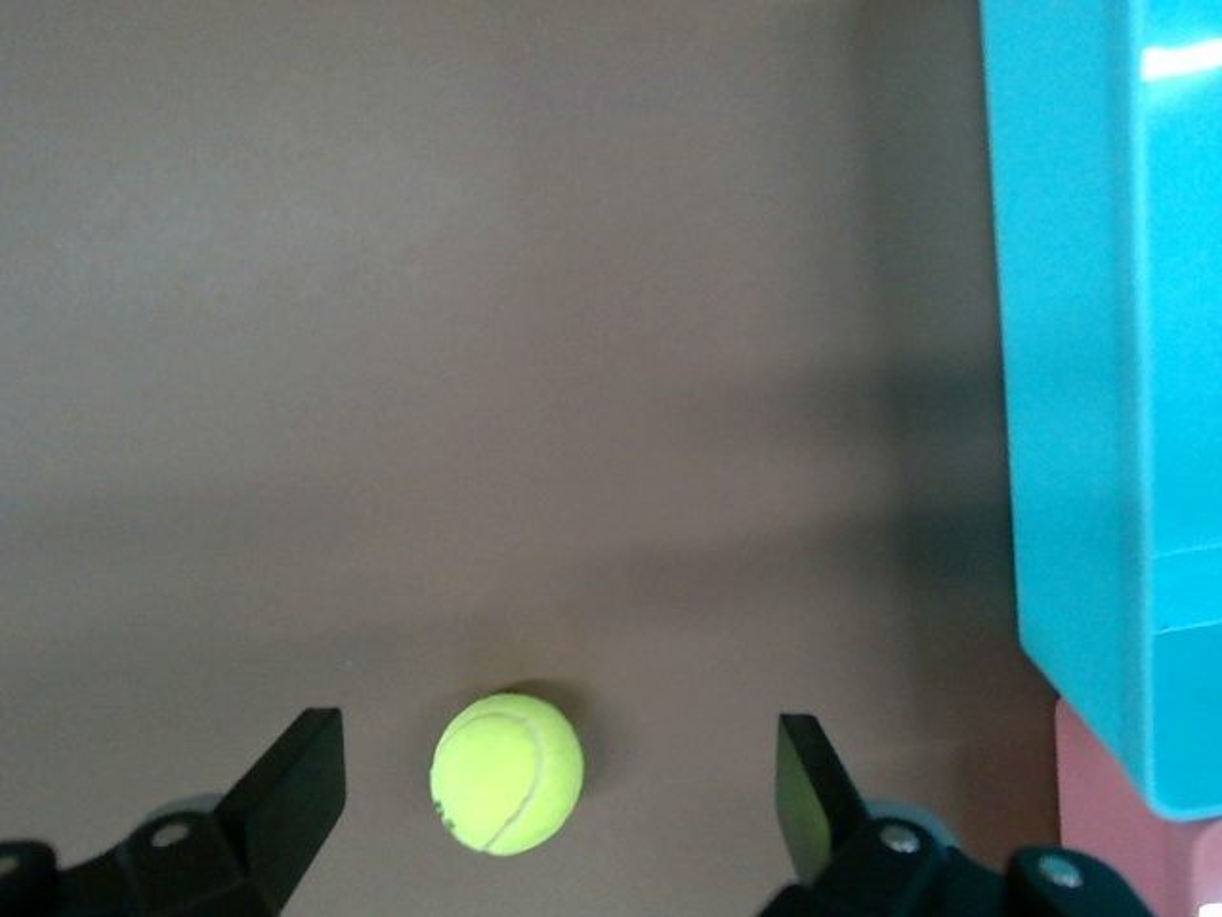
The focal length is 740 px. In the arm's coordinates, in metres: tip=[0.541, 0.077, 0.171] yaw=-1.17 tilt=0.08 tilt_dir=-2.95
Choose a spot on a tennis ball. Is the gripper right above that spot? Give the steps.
Tennis ball: pixel (506, 772)
Where the gripper would land: (593, 521)
Error right in the image ~ -0.035 m
Error up in the image ~ -0.090 m
Image right, in the arm's axes = (cos(yaw), sin(yaw)) = (cos(-1.17), sin(-1.17)) = (0.390, -0.921)
Image up, in the arm's axes = (-sin(yaw), cos(yaw)) = (0.921, 0.390)
Move = error right * image right + error up * image up = -0.035 * (0.390, -0.921) + (-0.090) * (0.921, 0.390) = (-0.097, -0.003) m
Goal = tip + move = (0.541, 0.077) + (-0.097, -0.003) = (0.444, 0.074) m
Distance to move = sqrt((-0.097)**2 + (-0.003)**2) = 0.097 m
Lined up (within 0.02 m)? 0.097 >= 0.02, so no
